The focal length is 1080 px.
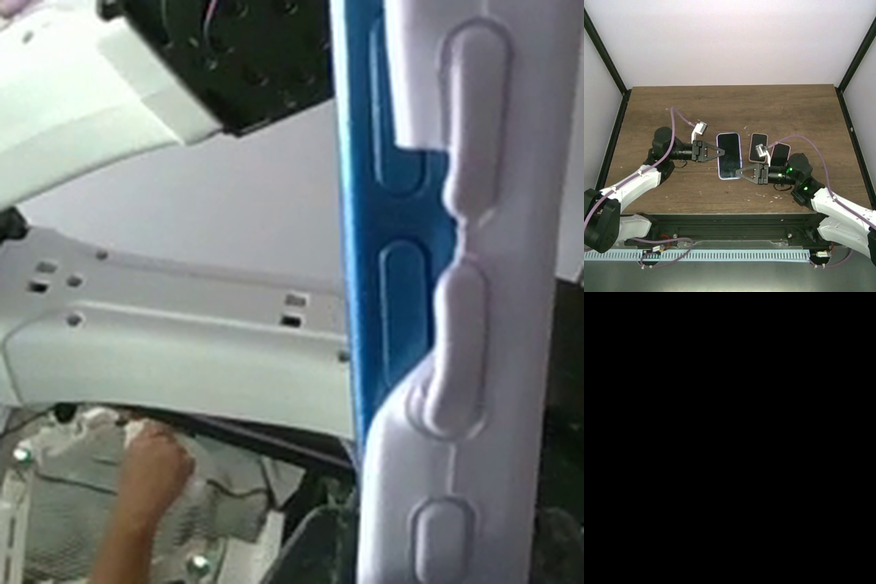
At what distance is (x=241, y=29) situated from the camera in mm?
296

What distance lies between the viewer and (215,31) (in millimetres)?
299

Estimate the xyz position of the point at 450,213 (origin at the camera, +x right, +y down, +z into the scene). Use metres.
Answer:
(0.011, -0.006, 0.075)

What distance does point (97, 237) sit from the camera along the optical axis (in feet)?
2.587

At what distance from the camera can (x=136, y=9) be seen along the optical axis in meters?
0.302

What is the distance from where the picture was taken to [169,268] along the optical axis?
0.451 meters

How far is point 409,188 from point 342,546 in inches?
1.20

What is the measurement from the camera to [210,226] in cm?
77.8

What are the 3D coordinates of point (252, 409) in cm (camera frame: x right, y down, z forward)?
(-1.5, 4.6, 44.6)

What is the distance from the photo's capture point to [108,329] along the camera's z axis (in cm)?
43.4

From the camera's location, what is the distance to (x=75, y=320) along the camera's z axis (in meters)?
0.439

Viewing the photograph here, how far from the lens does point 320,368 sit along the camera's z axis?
42.9 cm

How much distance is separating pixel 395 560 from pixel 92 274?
0.376 m

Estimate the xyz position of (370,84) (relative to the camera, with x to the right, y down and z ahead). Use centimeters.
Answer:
(0.6, -1.5, 7.7)

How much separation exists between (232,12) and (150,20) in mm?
25
